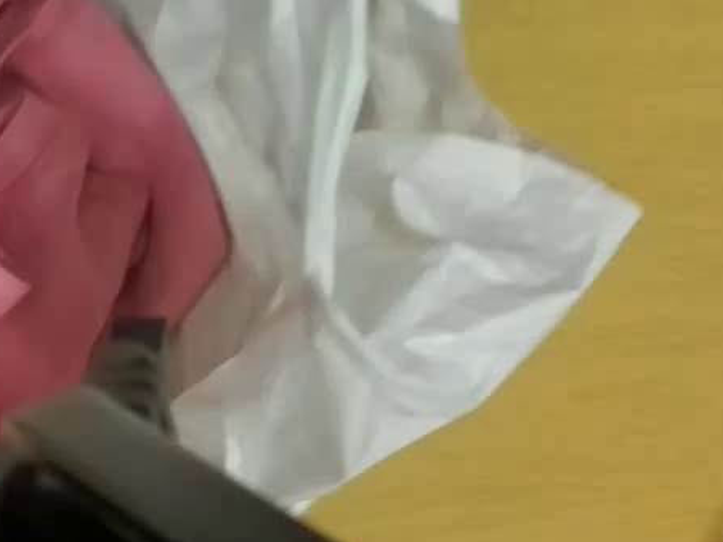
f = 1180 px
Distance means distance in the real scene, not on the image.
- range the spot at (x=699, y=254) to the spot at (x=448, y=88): 29 cm
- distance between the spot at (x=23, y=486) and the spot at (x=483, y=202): 18 cm
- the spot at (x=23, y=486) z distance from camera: 11 cm
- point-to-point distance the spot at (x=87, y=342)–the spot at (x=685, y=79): 28 cm
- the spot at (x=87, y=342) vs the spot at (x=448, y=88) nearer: The spot at (x=448, y=88)
